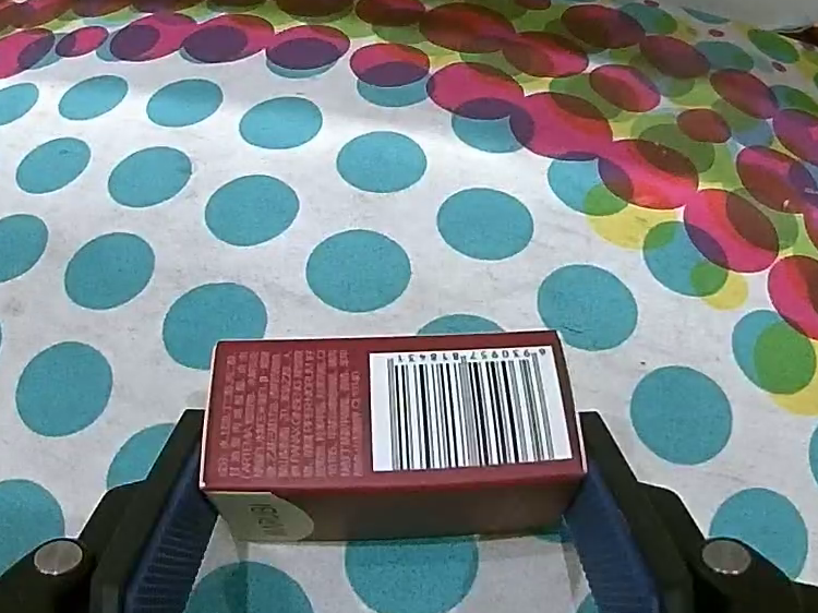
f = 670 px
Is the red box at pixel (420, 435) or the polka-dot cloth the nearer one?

The red box

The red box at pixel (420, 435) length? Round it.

6cm

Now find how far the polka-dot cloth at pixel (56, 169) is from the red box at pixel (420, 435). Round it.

14cm

